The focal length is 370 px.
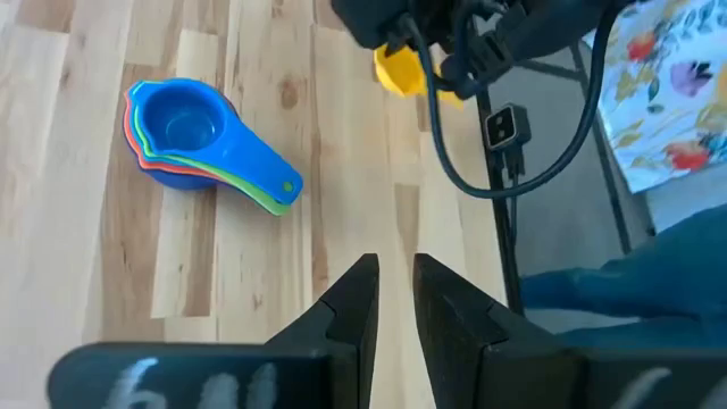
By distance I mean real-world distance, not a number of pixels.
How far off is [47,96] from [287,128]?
7.96 inches

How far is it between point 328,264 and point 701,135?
1.977m

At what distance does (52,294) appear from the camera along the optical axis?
0.273m

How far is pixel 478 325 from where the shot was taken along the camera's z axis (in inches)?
2.55

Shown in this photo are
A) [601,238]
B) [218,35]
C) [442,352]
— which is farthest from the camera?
[601,238]

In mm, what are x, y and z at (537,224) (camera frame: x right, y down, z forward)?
(748, 73, 1595)

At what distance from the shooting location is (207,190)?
1.096 ft

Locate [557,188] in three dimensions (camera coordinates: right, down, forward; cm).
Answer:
(88.7, -9.1, 169.7)

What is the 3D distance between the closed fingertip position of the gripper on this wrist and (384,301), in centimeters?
26.9

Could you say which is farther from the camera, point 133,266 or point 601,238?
point 601,238

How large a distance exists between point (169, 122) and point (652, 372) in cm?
32.1

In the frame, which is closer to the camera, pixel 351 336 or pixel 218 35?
pixel 351 336

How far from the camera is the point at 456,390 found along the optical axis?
7.2 cm

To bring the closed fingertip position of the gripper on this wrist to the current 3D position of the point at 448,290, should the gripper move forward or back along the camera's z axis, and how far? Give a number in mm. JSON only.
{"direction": "back", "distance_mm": 29}

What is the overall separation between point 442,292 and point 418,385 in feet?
1.055

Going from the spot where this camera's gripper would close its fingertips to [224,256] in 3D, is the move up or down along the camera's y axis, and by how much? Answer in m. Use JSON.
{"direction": "down", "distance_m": 0.024}

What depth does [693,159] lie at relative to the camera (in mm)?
1621

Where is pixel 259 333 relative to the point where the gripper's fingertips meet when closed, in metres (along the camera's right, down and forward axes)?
(-0.102, 0.090, 0.209)

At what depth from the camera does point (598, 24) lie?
192 millimetres

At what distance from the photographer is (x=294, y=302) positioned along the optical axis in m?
0.336

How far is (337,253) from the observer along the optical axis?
36.4 centimetres

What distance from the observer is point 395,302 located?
372 millimetres

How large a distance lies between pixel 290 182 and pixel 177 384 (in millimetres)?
272

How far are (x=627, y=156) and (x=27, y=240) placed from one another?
2.251 metres

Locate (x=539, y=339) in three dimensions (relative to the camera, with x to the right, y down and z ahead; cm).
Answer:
(2.9, 2.2, 6.0)

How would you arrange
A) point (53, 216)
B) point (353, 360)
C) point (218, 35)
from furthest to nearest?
point (218, 35)
point (53, 216)
point (353, 360)
